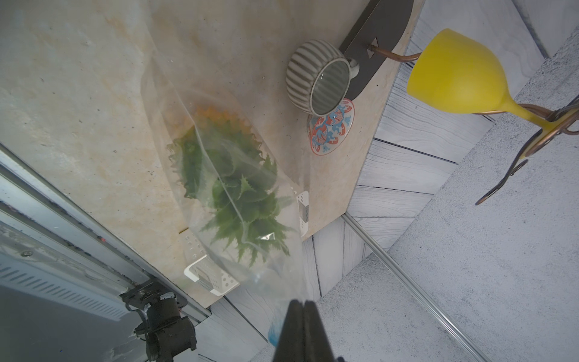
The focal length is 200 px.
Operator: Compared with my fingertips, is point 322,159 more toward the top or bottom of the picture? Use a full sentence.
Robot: Point 322,159 is closer to the top edge than the fingertips.
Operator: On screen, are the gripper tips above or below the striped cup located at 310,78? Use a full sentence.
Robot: In the 2D image, the gripper tips are below the striped cup located at 310,78.
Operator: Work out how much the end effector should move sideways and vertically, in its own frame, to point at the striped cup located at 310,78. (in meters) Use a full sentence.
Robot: Move the gripper 0.021 m to the right and 0.093 m up.
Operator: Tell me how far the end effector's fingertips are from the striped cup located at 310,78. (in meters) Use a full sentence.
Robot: Right now, the striped cup located at 310,78 is 0.289 m from the gripper tips.
